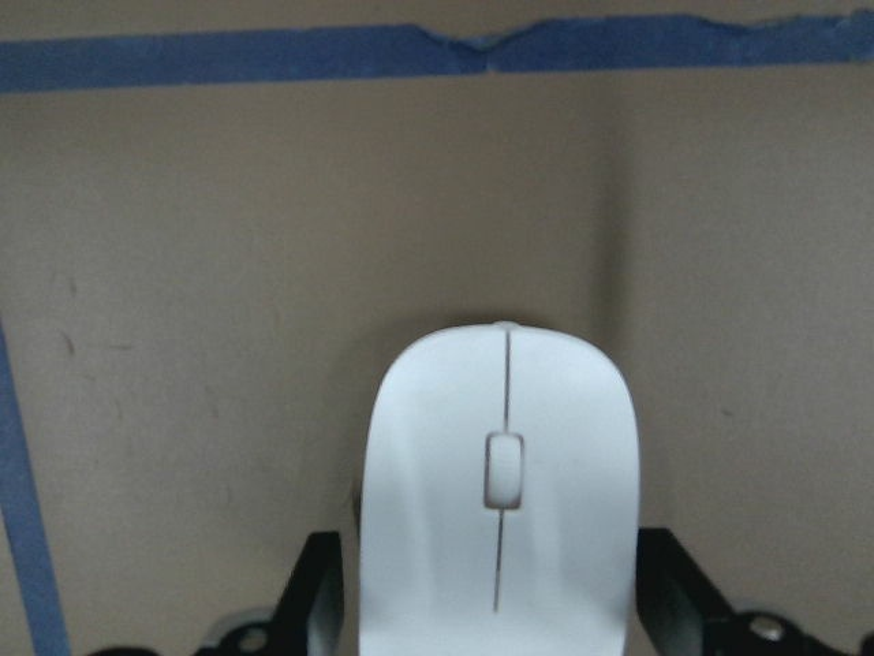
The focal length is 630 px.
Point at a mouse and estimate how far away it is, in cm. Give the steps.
Location: (501, 481)
Endpoints: (362, 488), (638, 488)
Apparent size = 638 - 362 = 276 px
True size ≈ 5.7 cm
Depth = focal length * true size / apparent size = 630 * 5.7 / 276 = 13.0 cm
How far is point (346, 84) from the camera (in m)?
0.13
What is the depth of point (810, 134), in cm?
12.9
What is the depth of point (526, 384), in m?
0.13
